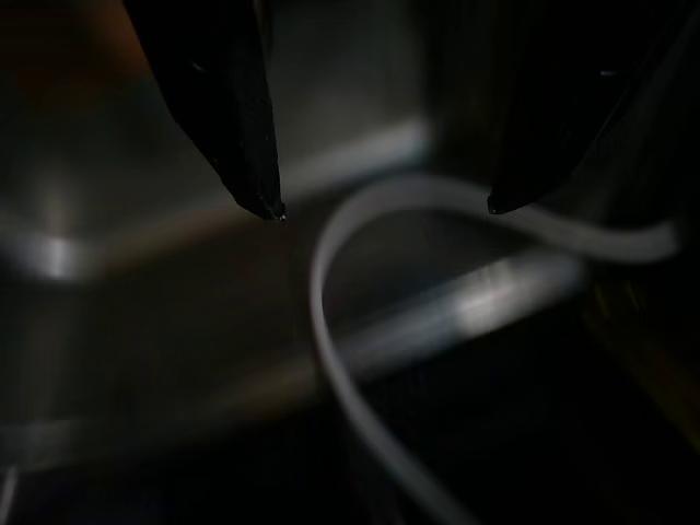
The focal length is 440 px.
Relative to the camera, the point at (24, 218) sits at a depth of 359 mm.
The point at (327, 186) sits 444 mm from the camera.
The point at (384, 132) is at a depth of 456 mm.
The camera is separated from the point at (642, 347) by 383 mm.
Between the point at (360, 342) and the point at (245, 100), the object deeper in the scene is the point at (360, 342).
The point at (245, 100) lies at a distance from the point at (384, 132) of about 401 mm.
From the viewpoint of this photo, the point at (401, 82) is 430 mm away.
